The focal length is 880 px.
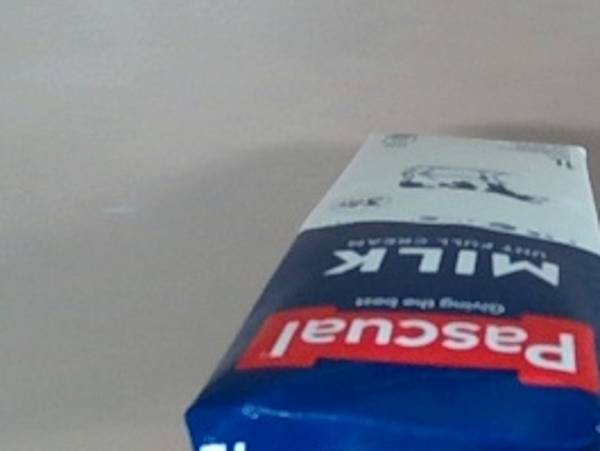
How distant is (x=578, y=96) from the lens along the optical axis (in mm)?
365

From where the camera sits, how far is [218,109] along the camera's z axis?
39.7 cm

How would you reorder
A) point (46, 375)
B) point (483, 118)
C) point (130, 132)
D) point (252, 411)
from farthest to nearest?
point (46, 375) → point (130, 132) → point (483, 118) → point (252, 411)

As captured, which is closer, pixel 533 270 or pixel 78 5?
pixel 533 270

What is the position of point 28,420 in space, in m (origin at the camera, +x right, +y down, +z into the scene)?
(-0.128, 0.094, 0.450)

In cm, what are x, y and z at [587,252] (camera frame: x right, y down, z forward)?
(6.1, 0.6, 18.1)

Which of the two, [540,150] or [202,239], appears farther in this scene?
[202,239]

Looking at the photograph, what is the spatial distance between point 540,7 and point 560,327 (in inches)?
9.86

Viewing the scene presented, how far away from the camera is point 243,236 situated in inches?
16.06

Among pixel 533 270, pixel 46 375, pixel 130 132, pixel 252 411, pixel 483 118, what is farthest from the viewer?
pixel 46 375

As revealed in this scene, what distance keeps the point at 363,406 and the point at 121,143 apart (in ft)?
1.010

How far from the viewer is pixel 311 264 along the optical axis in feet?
0.563

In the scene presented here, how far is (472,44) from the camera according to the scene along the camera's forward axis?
1.210 feet

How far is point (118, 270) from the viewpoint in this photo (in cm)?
42.3

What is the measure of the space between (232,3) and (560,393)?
29.7cm

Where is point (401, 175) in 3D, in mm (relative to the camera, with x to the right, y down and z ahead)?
(28, -14, 241)

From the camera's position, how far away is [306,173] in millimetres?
395

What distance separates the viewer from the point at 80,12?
0.400 m

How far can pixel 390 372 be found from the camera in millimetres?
128

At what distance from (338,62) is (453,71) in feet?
0.164

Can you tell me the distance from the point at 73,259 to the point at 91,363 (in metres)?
0.051

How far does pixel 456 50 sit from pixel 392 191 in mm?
167

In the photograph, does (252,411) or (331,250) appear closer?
(252,411)
